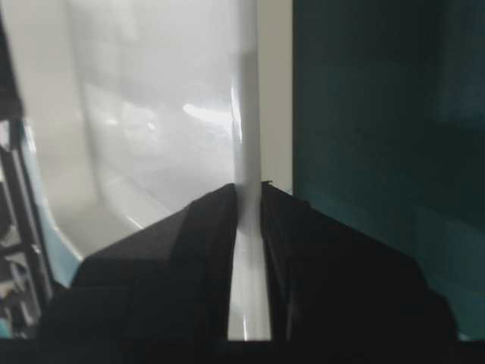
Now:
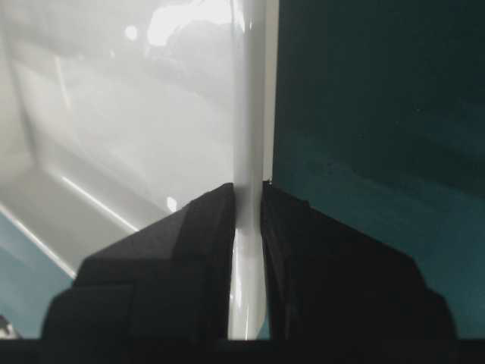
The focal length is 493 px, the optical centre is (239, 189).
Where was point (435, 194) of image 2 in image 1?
[470, 142]
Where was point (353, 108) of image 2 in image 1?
[369, 45]
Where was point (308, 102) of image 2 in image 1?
[324, 49]
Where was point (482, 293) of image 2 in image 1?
out of view
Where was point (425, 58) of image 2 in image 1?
out of view
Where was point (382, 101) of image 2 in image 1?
[399, 30]
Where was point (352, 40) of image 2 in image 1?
out of view
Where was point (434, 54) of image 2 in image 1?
out of view
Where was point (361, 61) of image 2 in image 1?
out of view
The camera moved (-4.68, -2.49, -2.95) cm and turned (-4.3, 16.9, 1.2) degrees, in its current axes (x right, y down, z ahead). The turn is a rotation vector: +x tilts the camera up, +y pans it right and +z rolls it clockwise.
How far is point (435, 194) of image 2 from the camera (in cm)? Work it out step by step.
Same point in image 1: (470, 142)
Lens distortion: small
With the camera's turn undone = (470, 142) rotated by (4.3, -16.9, -1.2) degrees = (310, 107)
Shift in x = 310 − 435 = -125 px
Pixels from centre = 310 − 239 = 71 px
Depth = (focal length × move right − pixels from centre × move ahead) / shift = (493 × (-4.68) − 71 × (-2.95)) / (-125) = (-2307.24 − (-209.45)) / (-125) = -2097.79 / (-125) = 16.8 cm
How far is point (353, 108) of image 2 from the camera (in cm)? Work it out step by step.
Same point in image 1: (369, 45)
Lens distortion: small
With the camera's turn undone = (369, 45) rotated by (4.3, -16.9, -1.2) degrees = (219, 8)
Shift in x = 219 − 353 = -134 px
Pixels from centre = 219 − 239 = -20 px
Depth = (focal length × move right − pixels from centre × move ahead) / shift = (493 × (-4.68) − (-20) × (-2.95)) / (-134) = (-2307.24 − 59) / (-134) = -2366.24 / (-134) = 17.7 cm
